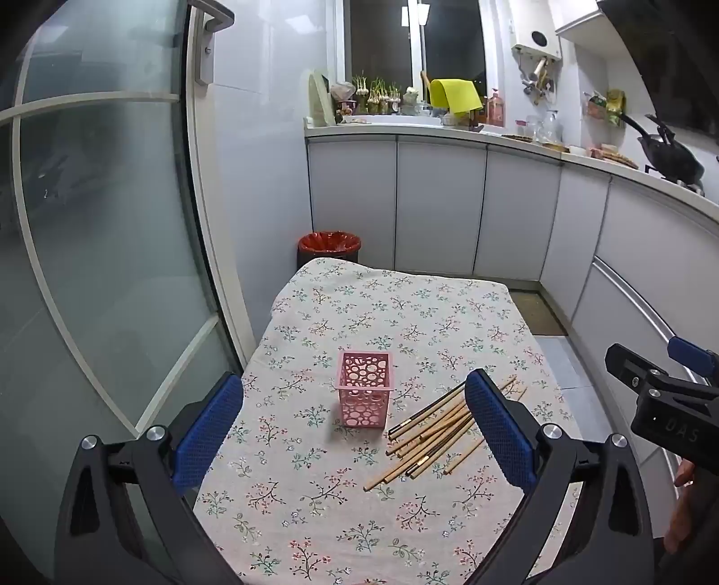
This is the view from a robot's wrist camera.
Prompt: Is the width of the pink basket near (365, 378) under 3 centimetres? Format: JSON
Response: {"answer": false}

Prompt: does moving the flowered cloth near (283, 504) to the pink basket near (365, 378) mean bringing it closer to the camera or farther from the camera? Format: JSON
Response: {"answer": "farther"}

Prompt: If someone slid the flowered cloth near (283, 504) over to the pink basket near (365, 378), would it travel up or down in the frame? Format: JSON
Response: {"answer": "up"}

